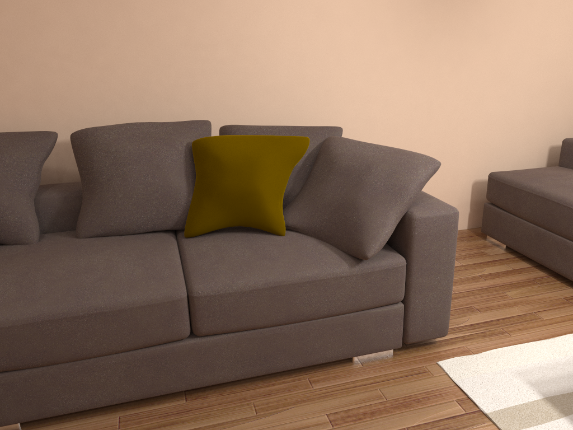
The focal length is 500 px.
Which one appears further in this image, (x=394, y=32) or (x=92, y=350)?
(x=394, y=32)

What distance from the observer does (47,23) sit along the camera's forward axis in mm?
2890

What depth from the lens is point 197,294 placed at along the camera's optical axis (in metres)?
2.09

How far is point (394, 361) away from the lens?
2470 millimetres

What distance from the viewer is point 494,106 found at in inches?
153

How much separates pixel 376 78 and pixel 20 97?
2322mm

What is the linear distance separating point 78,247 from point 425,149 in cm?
259

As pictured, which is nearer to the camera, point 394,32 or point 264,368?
point 264,368

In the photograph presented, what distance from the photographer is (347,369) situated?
242cm

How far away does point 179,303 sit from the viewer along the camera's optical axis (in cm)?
208

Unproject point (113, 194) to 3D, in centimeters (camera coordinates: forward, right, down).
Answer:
(261, -91, -11)

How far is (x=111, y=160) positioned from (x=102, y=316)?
96 cm

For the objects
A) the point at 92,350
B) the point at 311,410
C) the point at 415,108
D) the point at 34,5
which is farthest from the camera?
the point at 415,108

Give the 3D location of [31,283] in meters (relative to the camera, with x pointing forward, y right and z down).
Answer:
(2.10, -1.08, 0.29)

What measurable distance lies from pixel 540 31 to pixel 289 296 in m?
3.05

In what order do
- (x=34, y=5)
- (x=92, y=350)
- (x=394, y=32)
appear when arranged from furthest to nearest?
(x=394, y=32)
(x=34, y=5)
(x=92, y=350)

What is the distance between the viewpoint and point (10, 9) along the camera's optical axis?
111 inches

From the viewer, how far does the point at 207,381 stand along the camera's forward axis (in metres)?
2.23

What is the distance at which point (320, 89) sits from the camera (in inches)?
136

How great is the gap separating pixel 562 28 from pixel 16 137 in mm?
3912

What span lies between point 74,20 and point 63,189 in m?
1.01

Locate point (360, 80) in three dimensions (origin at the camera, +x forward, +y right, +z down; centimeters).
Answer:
(351, 52, -95)

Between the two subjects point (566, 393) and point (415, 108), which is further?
point (415, 108)
